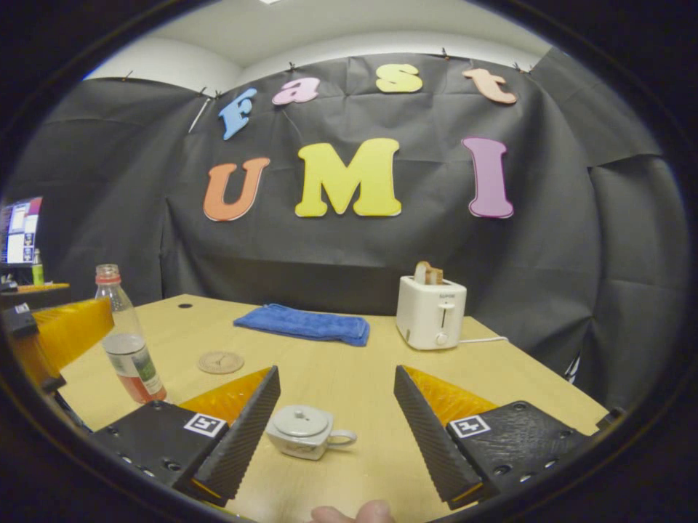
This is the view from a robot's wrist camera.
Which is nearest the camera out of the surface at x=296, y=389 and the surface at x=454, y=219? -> The surface at x=296, y=389
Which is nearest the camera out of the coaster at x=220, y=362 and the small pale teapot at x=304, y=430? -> The small pale teapot
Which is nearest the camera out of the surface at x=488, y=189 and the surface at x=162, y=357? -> The surface at x=162, y=357
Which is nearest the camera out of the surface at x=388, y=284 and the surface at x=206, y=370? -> The surface at x=206, y=370
